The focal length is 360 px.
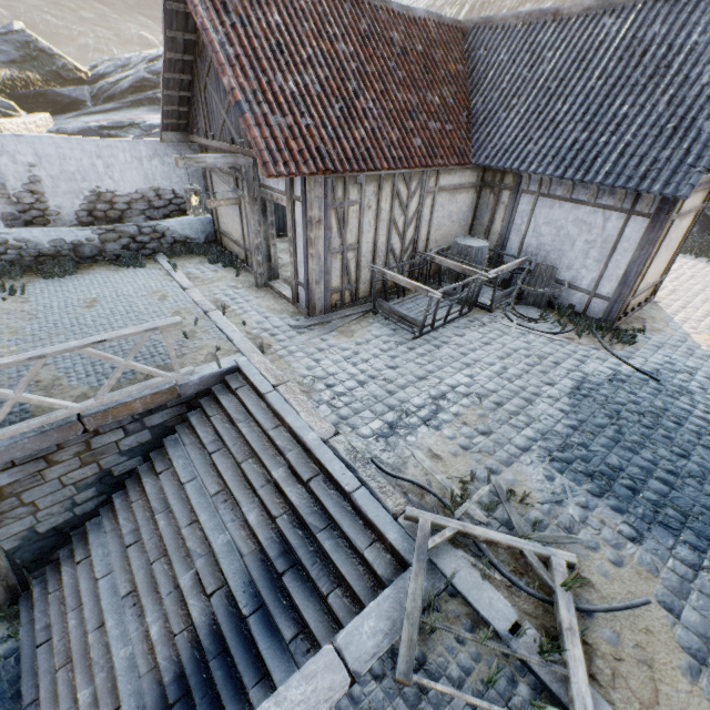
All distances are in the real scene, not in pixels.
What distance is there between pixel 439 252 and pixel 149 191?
838 cm

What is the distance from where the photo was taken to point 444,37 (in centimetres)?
940

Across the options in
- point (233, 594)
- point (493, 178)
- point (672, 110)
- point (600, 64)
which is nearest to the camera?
point (233, 594)

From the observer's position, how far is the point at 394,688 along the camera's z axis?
294 centimetres

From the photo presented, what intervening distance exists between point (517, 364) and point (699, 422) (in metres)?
2.83

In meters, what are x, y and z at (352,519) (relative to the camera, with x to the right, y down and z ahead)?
(-0.03, 1.98, 4.27)

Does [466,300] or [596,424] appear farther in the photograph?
[466,300]

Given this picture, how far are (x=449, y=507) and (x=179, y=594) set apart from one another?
3860 mm

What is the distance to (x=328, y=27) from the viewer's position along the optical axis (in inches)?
286

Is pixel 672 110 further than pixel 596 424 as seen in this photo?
Yes

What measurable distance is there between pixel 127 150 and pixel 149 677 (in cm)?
1128

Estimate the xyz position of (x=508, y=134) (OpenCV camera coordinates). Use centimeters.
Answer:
(351, -503, 810)

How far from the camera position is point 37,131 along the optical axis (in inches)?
599

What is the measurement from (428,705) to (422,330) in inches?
220

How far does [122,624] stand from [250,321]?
17.6 feet

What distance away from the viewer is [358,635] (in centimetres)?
321

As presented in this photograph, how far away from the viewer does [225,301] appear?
8.44 meters

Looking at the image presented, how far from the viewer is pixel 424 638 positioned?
10.6 ft

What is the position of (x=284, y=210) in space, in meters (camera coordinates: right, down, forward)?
(-2.44, -5.01, 12.28)

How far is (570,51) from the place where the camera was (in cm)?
779

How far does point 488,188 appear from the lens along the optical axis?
930 cm

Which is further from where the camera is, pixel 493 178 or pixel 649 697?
pixel 493 178

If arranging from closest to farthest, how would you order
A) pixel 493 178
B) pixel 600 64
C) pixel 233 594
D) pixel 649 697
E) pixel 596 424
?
pixel 649 697
pixel 233 594
pixel 596 424
pixel 600 64
pixel 493 178
